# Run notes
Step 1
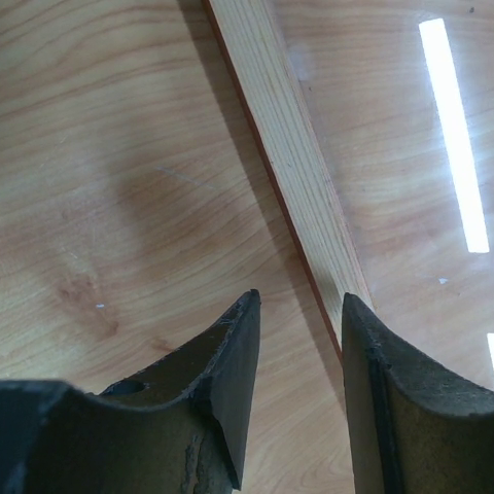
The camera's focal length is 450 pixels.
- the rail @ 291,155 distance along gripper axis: 1.7 inches
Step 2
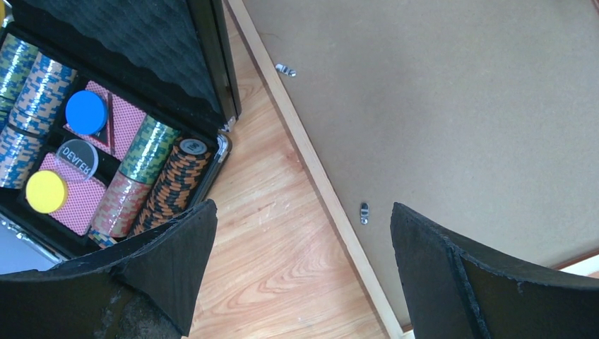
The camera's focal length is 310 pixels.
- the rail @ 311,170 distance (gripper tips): 7.5 inches
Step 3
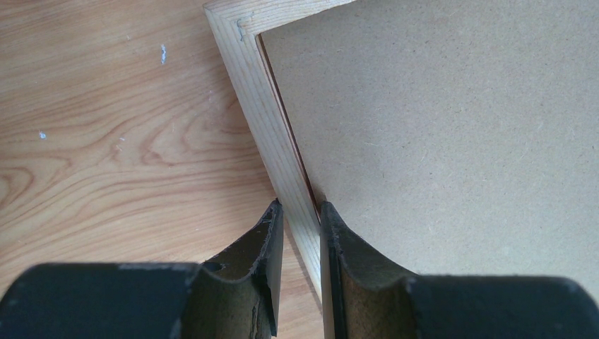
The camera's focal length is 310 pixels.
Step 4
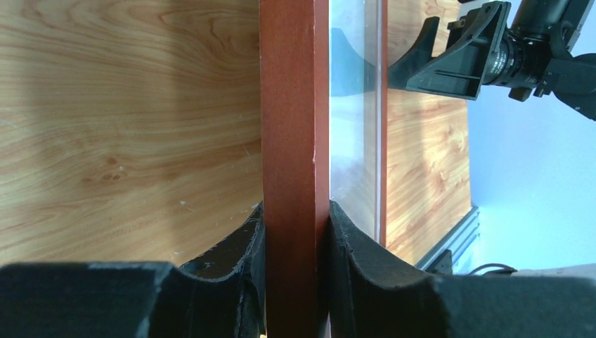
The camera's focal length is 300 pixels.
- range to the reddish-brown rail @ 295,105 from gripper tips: 2.4 inches
